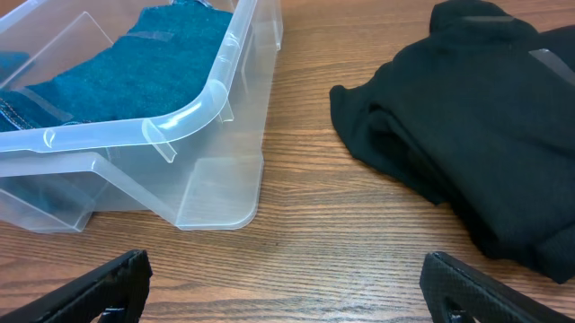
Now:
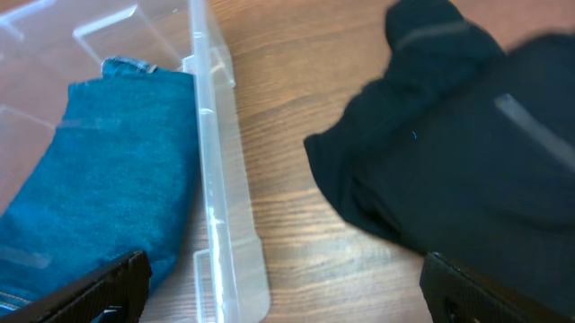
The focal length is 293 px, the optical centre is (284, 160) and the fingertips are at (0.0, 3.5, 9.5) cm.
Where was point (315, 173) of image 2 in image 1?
[334, 116]
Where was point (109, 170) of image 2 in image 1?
[149, 63]
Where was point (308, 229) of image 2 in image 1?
[313, 160]
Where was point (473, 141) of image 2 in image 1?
[500, 77]
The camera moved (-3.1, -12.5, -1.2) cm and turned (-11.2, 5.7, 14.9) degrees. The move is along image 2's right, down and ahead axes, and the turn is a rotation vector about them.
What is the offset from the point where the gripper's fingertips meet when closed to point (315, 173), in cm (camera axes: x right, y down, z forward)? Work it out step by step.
Same point in image 1: (334, 116)
Lens distortion: small
Corrected for the turn = (334, 116) rotated by (11.2, -5.7, -14.9) degrees = (285, 48)
Shift in y = 48 - 173 = -125 px
Pixels from centre = 48 - 160 = -112 px
Depth = (focal length · move down - pixels from centre · move ahead) / shift = (293 · (-12.5) - (-112) · (-1.2)) / (-125) = (-3662.5 - 134.4) / (-125) = -3796.9 / (-125) = 30.4 cm
Right of the camera = (x - centre x) · depth / focal length = (315 - 284) · 30.4 / 293 = 3.2 cm
Down from the camera = (y - centre y) · depth / focal length = (173 - 160) · 30.4 / 293 = 1.3 cm
Offset = (right, down, depth) - fingertips = (3.2, 1.3, 30.4) - (0.0, 3.5, 9.5) = (3.2, -2.2, 20.9) cm
Between the fingers? no
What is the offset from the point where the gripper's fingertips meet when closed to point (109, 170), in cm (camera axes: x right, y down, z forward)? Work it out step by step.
Same point in image 1: (149, 63)
Lens distortion: small
Corrected for the turn = (149, 63) rotated by (11.2, -5.7, -14.9) degrees = (67, 36)
Shift in y = 36 - 170 = -134 px
Pixels from centre = 36 - 160 = -124 px
Depth = (focal length · move down - pixels from centre · move ahead) / shift = (293 · (-12.5) - (-124) · (-1.2)) / (-134) = (-3662.5 - 148.8) / (-134) = -3811.3 / (-134) = 28.4 cm
Right of the camera ≈ -17.2 cm
Down from the camera ≈ 1.0 cm
Offset = (right, down, depth) - fingertips = (-17.2, 1.0, 28.4) - (0.0, 3.5, 9.5) = (-17.2, -2.5, 18.9) cm
Between the fingers? no
